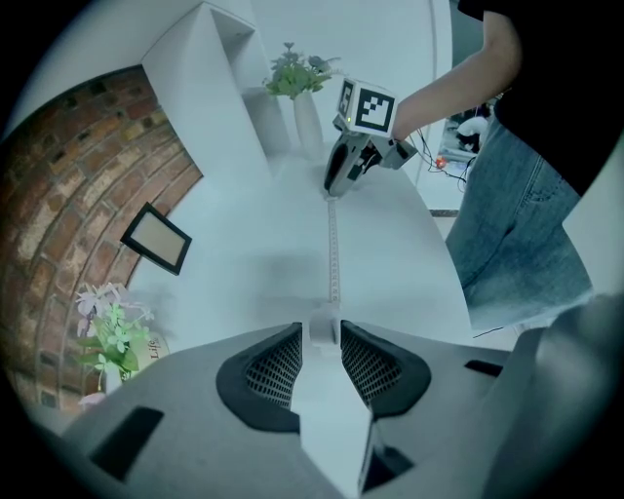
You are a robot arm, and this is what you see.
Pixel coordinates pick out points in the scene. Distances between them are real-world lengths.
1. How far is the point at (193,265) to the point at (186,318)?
Approximately 4.7 inches.
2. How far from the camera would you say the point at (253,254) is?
Approximately 10.0 inches.
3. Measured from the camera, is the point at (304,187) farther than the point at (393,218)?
Yes.
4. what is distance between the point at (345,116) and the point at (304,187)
Approximately 8.0 inches.
